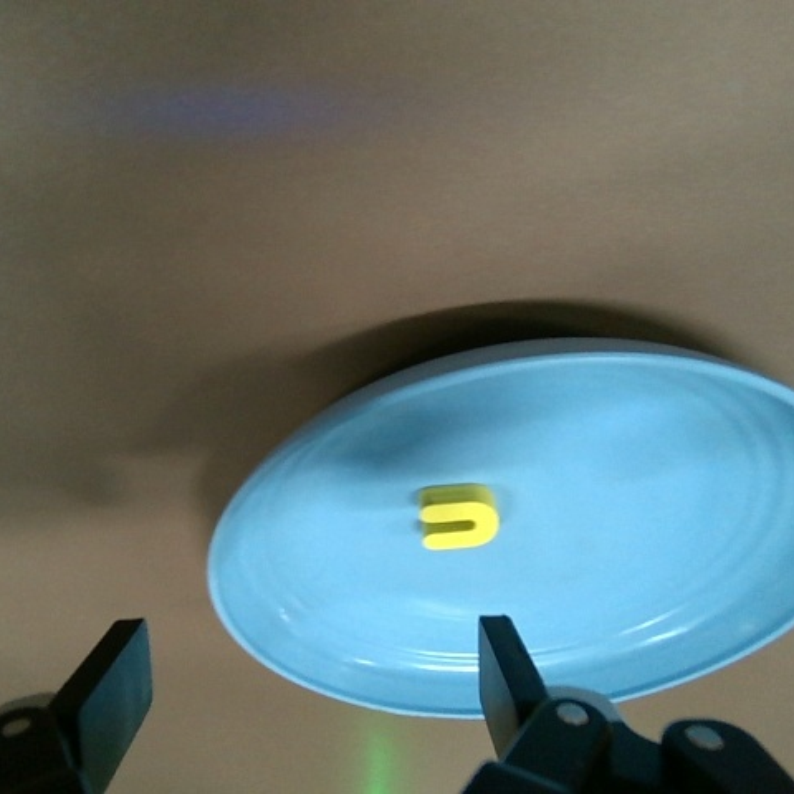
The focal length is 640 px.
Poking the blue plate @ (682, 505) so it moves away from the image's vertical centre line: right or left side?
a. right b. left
b
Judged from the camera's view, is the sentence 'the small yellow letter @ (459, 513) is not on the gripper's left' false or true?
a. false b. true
b
